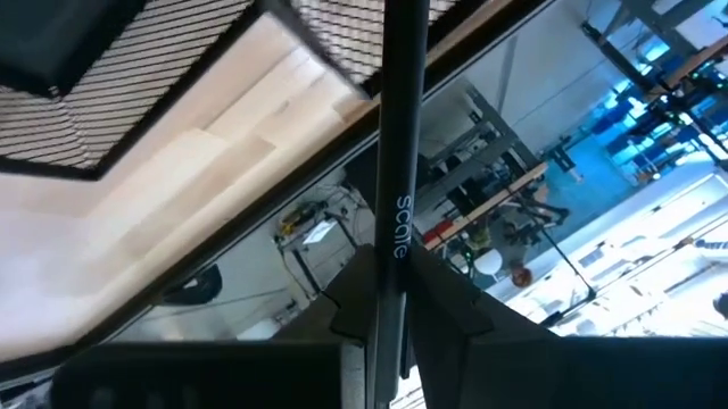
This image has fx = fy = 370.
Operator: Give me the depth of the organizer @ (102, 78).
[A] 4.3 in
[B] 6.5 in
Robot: [B] 6.5 in
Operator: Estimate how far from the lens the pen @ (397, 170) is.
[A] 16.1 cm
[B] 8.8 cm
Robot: [B] 8.8 cm
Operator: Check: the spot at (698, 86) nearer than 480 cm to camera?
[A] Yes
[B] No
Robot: [A] Yes
